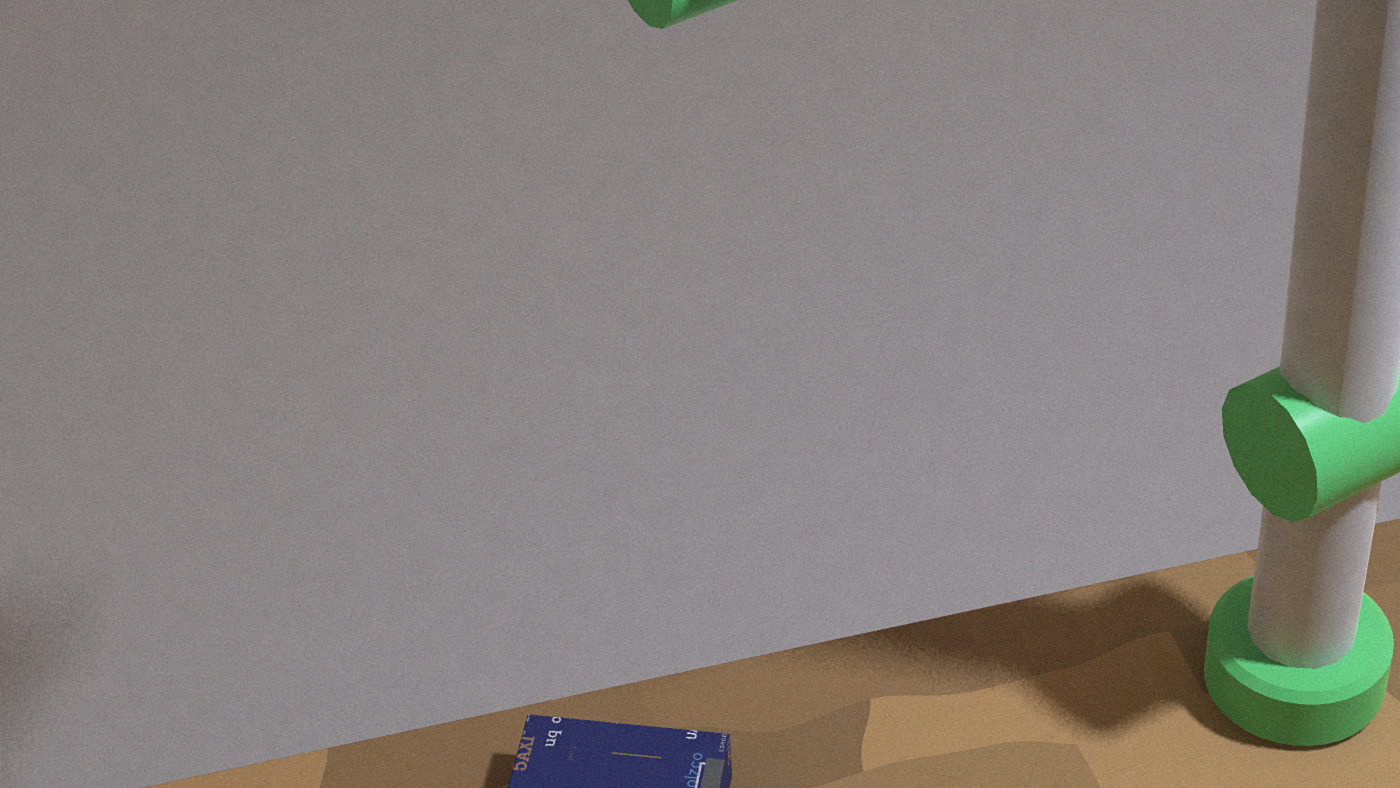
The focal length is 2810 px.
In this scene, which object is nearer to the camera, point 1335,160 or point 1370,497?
point 1335,160

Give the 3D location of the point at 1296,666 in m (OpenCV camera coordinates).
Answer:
(0.253, 0.116, 1.192)

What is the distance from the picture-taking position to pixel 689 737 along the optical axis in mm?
1188

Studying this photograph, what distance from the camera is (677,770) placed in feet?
3.85

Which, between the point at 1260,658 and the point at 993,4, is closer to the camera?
the point at 1260,658

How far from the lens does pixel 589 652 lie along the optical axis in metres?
2.37

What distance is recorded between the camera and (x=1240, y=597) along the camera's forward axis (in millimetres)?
1223

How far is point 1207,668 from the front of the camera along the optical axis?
122.2 cm

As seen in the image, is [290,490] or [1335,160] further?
[290,490]

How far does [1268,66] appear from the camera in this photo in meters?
2.91

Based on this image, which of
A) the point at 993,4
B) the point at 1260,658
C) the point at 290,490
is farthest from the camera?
the point at 993,4

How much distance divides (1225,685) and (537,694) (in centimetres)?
119.2

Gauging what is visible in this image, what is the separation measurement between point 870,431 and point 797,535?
0.14 meters

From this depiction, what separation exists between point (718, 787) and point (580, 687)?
1.18m

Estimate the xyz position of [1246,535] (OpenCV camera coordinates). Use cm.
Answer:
(47.2, 12.2, 242.9)

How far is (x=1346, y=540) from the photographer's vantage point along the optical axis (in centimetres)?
114.0

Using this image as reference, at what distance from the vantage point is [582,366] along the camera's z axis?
8.614 feet

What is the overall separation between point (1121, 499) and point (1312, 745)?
1.27m

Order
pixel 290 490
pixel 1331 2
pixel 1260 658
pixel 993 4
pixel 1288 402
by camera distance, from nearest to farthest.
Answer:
pixel 1331 2
pixel 1288 402
pixel 1260 658
pixel 290 490
pixel 993 4

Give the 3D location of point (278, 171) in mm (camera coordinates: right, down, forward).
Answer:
(-429, -227, 2861)

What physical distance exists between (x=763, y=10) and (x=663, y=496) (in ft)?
2.42

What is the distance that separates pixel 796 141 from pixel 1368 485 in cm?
177.8

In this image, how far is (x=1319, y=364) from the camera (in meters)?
1.08
